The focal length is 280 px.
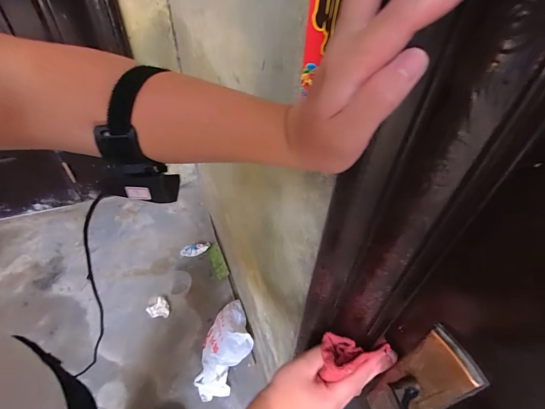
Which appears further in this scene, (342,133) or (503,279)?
(503,279)

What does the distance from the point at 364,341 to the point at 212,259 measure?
1.526 meters

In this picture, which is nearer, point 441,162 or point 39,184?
point 441,162

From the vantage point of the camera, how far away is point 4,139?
0.252m

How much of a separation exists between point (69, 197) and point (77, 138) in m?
2.273

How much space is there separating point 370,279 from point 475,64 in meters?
0.214

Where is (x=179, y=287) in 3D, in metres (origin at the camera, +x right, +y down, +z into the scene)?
(-0.536, 0.479, 1.678)

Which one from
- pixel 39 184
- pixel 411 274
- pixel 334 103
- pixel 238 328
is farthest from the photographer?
pixel 39 184

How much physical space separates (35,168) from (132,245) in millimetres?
885

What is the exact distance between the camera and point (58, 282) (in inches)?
66.07

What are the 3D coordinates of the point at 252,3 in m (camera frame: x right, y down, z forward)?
(-0.043, -0.448, 0.635)

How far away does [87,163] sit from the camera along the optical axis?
6.678 feet

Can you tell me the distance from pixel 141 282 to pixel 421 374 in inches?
66.81

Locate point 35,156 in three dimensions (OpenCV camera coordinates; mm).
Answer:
(-1586, -324, 1967)

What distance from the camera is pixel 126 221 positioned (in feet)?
6.932

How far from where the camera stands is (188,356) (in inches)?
55.60

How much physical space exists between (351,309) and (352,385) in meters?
0.102

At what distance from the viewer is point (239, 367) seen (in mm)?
1371

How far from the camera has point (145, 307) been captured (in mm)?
1591

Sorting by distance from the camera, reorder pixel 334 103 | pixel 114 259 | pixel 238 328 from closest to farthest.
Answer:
1. pixel 334 103
2. pixel 238 328
3. pixel 114 259

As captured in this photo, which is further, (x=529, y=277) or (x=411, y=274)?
(x=529, y=277)

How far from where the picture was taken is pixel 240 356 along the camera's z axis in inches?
52.02

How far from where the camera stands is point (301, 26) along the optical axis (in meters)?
0.324
